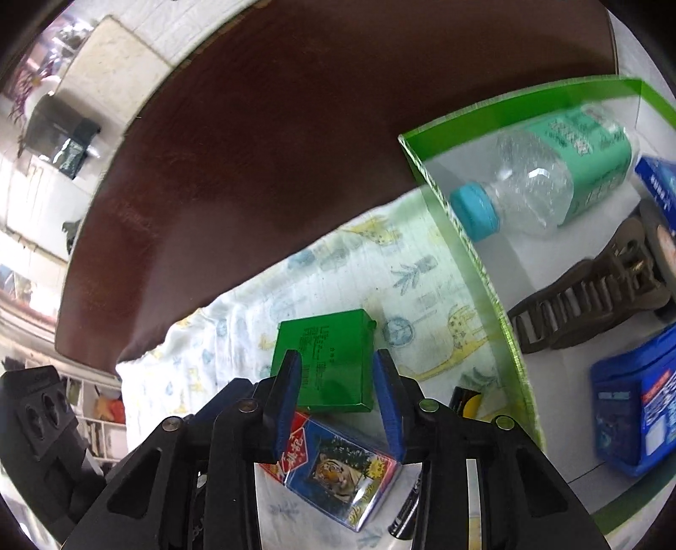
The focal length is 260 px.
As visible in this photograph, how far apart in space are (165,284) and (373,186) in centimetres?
18.5

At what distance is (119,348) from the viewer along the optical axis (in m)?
0.27

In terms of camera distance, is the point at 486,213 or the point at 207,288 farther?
the point at 207,288

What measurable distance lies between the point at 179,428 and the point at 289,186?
13.4 centimetres

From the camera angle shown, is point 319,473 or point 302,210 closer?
point 319,473

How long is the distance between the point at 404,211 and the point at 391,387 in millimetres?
121

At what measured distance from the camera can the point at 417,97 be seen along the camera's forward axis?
4.18 inches

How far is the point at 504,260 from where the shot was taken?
133mm

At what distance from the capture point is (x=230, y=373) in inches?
8.34

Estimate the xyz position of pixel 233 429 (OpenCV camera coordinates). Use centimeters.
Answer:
(-3.0, 4.1, 6.4)

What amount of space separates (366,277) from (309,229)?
0.169 ft

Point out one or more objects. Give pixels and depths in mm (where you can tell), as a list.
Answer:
- green tray (464, 237): 84 mm
- bottle (549, 177)
- small green box (330, 360): 141 mm
- blue gum box (633, 406)
- hair clip (591, 292)
- black pen (464, 400): 109 mm

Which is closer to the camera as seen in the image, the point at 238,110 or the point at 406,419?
the point at 406,419

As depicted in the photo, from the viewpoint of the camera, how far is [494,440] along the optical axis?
6.1 centimetres

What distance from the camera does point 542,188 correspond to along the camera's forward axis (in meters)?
0.12

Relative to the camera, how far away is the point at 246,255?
18.5 cm

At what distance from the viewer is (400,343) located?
0.15 meters

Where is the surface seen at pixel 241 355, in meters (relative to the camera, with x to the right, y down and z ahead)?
(-0.084, 0.058, 0.213)
